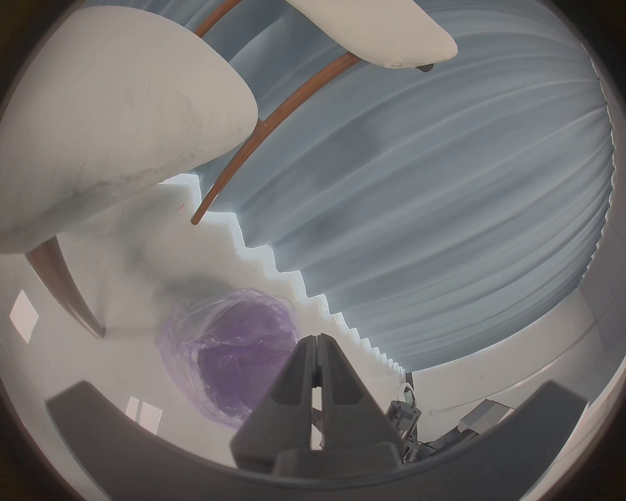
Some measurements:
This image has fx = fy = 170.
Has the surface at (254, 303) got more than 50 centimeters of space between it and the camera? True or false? False.
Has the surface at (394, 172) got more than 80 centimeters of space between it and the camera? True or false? False.
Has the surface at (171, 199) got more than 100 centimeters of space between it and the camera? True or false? False.
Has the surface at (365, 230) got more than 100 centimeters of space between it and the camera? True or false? False.
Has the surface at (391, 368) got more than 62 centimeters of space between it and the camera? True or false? True.
